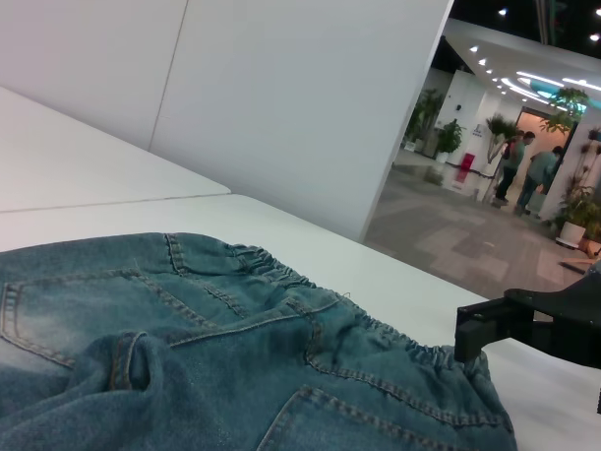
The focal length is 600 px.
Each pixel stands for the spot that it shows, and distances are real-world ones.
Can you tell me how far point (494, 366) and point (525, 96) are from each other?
464.3 cm

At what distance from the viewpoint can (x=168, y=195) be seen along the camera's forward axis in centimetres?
75.7

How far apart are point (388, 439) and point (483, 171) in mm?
4703

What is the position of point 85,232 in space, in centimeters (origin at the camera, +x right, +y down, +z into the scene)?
(-19.4, 0.7, 53.9)

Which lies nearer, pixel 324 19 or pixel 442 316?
pixel 442 316

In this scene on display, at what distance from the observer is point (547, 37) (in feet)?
15.665

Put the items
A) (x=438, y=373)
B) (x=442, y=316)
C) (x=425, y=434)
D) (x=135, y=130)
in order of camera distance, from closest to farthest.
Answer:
(x=425, y=434)
(x=438, y=373)
(x=442, y=316)
(x=135, y=130)

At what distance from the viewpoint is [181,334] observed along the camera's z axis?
33.3 cm

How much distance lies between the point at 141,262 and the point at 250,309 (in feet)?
0.314

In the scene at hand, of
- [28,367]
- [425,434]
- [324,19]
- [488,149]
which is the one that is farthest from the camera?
[488,149]

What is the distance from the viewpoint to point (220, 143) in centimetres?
95.0

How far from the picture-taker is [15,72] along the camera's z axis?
42.08 inches

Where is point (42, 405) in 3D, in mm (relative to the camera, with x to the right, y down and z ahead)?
(-107, 74, 248)

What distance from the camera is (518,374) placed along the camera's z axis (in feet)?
1.778

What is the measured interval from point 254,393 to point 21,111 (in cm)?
77.6

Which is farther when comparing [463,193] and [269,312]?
[463,193]

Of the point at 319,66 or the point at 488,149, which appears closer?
the point at 319,66

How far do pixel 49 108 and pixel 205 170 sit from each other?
32.1 centimetres

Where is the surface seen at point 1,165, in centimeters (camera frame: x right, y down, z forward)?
(-32.4, -6.4, 64.9)

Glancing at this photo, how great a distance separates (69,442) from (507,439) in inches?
10.76

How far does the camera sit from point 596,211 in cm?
452.9

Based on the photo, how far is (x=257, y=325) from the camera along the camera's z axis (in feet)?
1.226

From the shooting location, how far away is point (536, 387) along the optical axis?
526 millimetres
